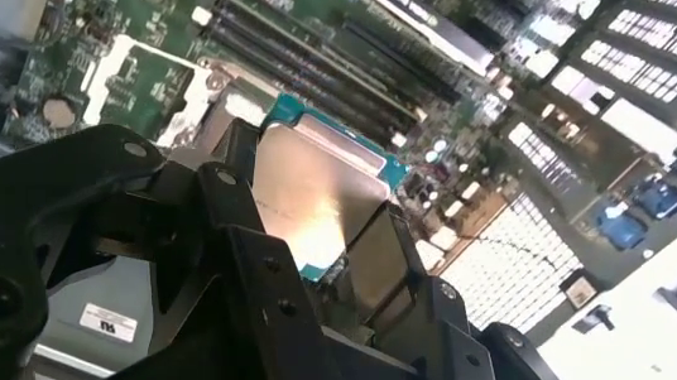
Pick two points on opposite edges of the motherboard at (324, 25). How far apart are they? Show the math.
Real span: about 32.6 cm
Endpoints: (41, 25), (575, 25)
Apparent span = 575 - 41 = 534 px
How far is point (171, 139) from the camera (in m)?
0.330
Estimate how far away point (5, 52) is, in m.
0.325
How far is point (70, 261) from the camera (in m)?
0.094
